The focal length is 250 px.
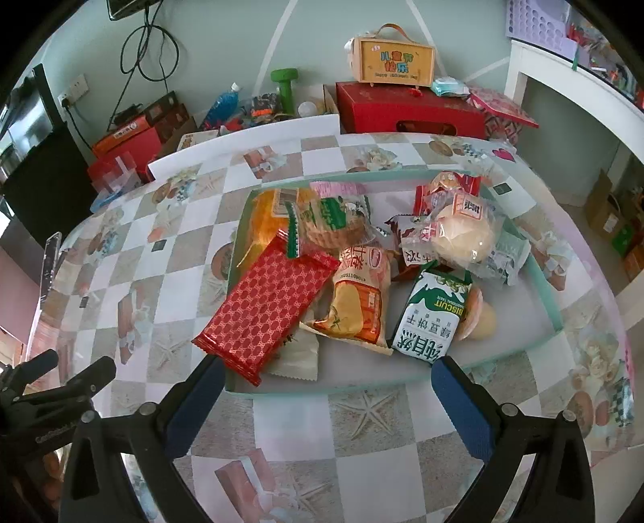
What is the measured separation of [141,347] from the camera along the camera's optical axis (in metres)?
0.206

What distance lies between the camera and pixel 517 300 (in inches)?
7.38

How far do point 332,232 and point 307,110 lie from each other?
0.388 meters

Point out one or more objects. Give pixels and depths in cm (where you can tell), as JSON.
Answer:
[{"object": "green dumbbell", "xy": [285, 86], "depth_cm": 49.1}, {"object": "wooden handled box", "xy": [392, 56]}, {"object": "white shelf", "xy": [564, 88]}, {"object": "red patterned pack", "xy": [267, 309], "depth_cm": 17.7}, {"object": "shallow mint-green tray", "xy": [539, 285], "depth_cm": 17.4}, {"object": "blue bottle", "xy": [221, 102], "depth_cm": 47.3}]

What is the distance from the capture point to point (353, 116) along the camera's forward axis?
409mm

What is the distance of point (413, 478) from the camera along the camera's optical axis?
0.133 m

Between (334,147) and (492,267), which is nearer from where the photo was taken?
(492,267)

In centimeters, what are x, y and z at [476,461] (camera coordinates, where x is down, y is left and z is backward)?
(13.9, -11.8, -13.0)

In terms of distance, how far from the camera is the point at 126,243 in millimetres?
296

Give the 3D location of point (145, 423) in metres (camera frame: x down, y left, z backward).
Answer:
(0.044, 0.057, -0.053)

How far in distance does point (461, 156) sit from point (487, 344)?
31.1 cm

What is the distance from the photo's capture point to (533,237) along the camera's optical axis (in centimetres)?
21.4

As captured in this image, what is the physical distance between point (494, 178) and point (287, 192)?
294mm

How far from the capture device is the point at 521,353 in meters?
0.163

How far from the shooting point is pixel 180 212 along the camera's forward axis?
12.29 inches

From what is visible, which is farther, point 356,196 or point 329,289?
point 356,196

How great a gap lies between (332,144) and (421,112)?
0.239 m

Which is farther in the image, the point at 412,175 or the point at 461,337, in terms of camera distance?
the point at 412,175
